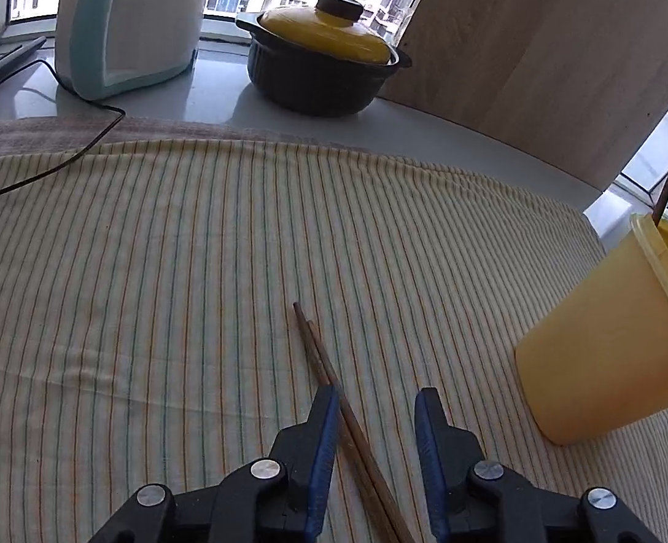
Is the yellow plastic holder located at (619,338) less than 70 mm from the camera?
No

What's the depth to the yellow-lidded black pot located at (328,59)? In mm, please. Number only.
308

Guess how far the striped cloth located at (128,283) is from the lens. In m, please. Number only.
0.189

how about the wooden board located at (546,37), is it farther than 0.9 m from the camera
No

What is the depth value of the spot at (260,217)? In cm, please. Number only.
25.1

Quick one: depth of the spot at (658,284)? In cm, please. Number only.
13.5

